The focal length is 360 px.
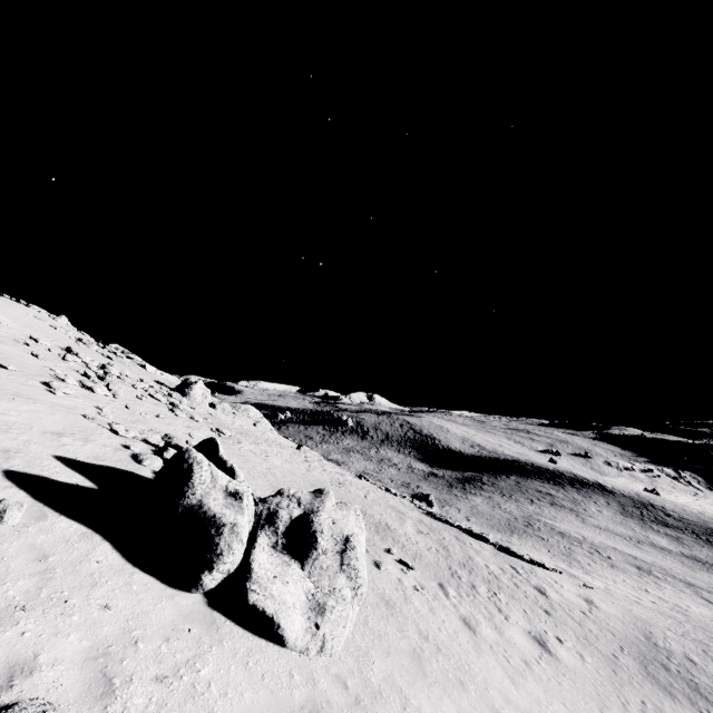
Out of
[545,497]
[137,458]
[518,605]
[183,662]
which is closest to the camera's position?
[183,662]

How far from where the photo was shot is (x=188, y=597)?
7301 mm

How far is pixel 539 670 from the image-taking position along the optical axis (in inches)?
448

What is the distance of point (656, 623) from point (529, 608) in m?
8.92

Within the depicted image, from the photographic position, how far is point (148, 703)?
5.03 meters

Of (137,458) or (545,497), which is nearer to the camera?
(137,458)

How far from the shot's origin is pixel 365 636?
29.6 feet

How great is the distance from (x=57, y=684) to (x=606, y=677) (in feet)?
53.2

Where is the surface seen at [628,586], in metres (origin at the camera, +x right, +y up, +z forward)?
(22.66, -19.14, 29.66)

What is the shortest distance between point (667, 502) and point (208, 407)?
87935mm

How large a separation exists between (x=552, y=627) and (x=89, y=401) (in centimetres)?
2205

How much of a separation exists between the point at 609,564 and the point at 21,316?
185 ft

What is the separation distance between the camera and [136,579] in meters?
7.10

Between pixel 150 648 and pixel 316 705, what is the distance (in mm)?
3023

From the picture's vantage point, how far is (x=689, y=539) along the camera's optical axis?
5391 centimetres

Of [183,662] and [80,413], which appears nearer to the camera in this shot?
[183,662]

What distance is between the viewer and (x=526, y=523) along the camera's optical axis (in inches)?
1793

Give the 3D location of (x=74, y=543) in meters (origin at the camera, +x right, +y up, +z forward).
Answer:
(-5.72, -3.78, 7.22)

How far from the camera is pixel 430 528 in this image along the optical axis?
73.9 feet

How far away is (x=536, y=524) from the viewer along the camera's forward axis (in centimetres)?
4578

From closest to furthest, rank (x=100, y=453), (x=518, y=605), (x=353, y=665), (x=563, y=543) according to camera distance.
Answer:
(x=353, y=665) < (x=100, y=453) < (x=518, y=605) < (x=563, y=543)

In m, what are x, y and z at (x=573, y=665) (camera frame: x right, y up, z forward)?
(7.52, -10.73, 12.38)

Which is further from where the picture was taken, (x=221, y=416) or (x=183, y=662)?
(x=221, y=416)
